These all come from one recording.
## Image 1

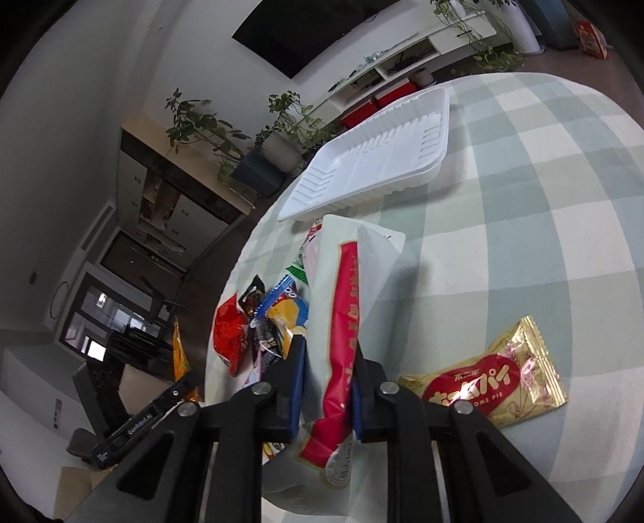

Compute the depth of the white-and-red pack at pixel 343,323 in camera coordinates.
0.105 m

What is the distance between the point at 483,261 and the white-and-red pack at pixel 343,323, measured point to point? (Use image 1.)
0.107 m

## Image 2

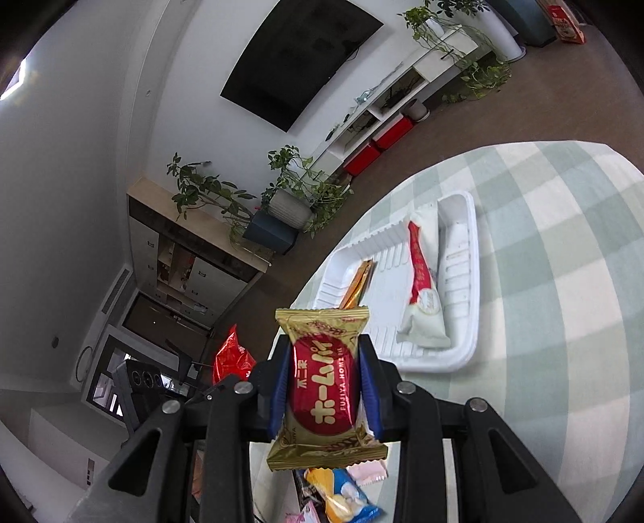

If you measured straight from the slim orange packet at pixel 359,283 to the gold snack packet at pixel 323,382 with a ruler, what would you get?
0.274 m

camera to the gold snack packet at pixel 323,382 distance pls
0.094 m

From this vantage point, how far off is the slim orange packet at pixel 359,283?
0.360 m

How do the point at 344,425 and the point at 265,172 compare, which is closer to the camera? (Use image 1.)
the point at 344,425

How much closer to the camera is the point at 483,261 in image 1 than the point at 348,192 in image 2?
1.879 m

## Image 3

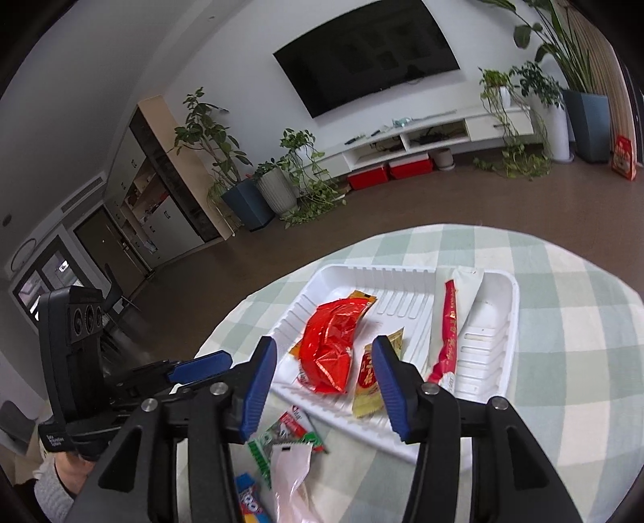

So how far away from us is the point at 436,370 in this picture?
0.165 m

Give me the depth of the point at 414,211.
1.362 m

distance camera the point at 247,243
2.375 m

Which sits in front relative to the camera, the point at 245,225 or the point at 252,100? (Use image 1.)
the point at 252,100

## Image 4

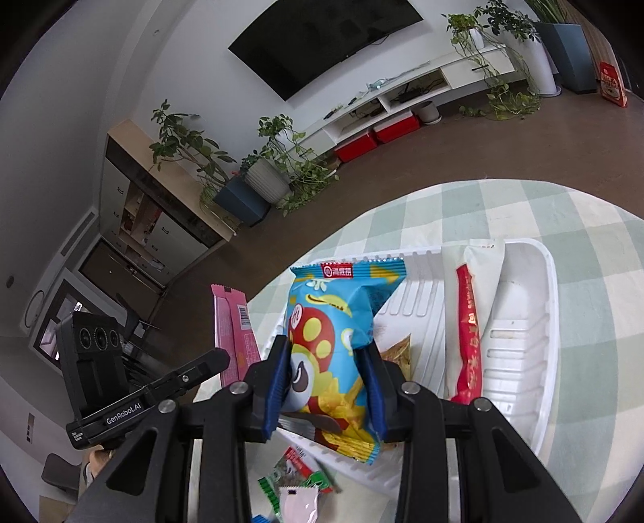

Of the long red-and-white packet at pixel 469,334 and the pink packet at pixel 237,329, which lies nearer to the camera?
the long red-and-white packet

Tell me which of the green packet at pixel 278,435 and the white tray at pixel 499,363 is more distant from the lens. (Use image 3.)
the green packet

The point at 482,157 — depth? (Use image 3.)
1.423 m

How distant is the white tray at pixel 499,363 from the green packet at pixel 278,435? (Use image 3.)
0.219 m

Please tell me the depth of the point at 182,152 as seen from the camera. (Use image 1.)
2.484 m

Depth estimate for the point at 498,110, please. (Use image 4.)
0.958 m

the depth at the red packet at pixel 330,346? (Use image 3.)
0.240 m

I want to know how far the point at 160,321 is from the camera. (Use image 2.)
4.701 m

